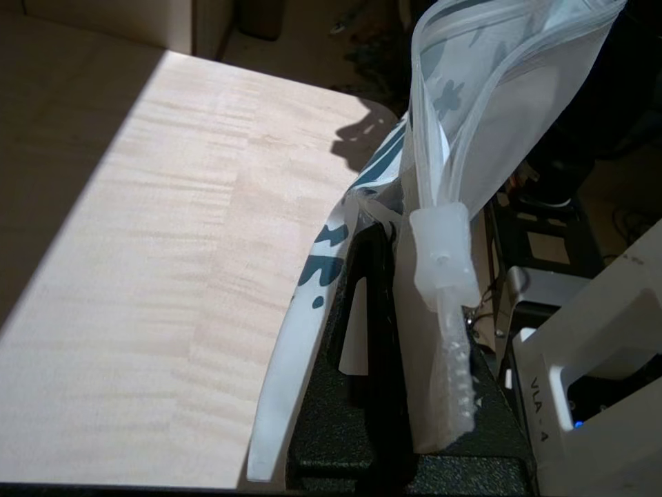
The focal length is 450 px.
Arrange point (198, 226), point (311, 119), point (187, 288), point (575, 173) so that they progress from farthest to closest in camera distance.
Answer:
point (575, 173), point (311, 119), point (198, 226), point (187, 288)

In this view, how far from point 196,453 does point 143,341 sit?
0.060m

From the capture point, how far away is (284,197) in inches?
12.01

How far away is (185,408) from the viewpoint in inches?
7.99

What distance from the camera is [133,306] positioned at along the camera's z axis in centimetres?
22.9

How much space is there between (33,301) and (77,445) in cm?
7.5

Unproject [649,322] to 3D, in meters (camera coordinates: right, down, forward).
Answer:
(0.264, 0.061, 0.361)

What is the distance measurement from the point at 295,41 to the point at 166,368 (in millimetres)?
2073

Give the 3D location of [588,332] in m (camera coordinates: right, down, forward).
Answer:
(0.226, 0.073, 0.385)

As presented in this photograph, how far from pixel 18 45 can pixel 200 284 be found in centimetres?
24.5

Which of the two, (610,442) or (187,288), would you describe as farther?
(610,442)

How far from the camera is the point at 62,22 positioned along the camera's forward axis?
1.201 feet

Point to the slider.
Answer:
(439,255)

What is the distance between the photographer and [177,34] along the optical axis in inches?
14.56

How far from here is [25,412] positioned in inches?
7.40

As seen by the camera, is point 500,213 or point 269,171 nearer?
point 269,171

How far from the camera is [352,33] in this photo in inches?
84.44

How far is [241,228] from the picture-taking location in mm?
278
